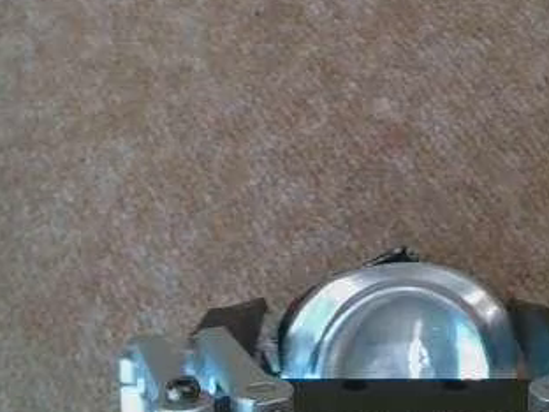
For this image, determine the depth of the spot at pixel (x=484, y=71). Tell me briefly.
It's roughly 9.6 inches from the lens.

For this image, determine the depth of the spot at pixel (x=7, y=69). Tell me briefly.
It's roughly 11.4 inches from the lens.

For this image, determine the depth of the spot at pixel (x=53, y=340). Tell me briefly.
It's roughly 10.1 inches from the lens.

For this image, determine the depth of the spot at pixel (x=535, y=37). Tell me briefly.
It's roughly 9.6 inches from the lens.

